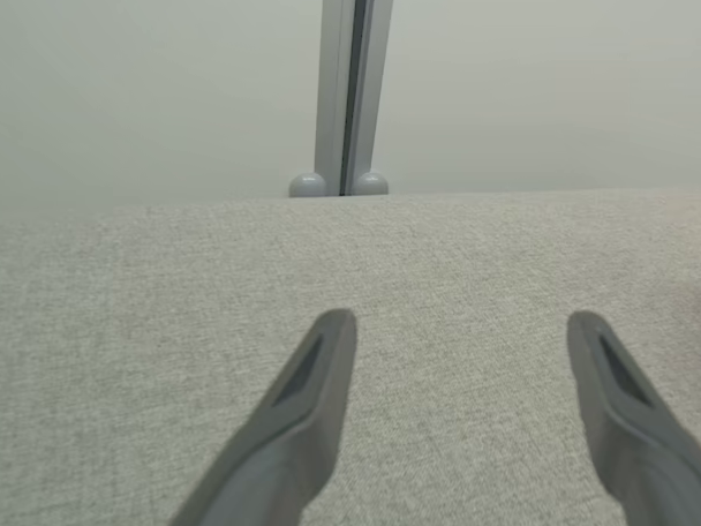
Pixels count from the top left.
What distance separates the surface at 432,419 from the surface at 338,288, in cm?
Roughly 8.1 centimeters

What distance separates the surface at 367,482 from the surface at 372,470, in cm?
Roughly 0.5 centimeters

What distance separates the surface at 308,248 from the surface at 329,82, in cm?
Roughly 35.9 centimeters

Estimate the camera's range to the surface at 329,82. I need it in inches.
Roughly 23.4 inches

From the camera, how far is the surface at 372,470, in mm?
Roughly 169 millimeters

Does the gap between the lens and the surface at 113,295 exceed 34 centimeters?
No

